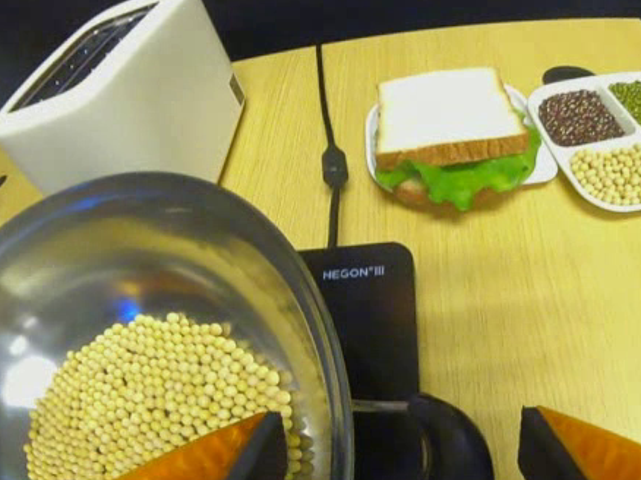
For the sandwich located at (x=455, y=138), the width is 109 mm.
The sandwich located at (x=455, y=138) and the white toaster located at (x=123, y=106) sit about 217 mm from each other.
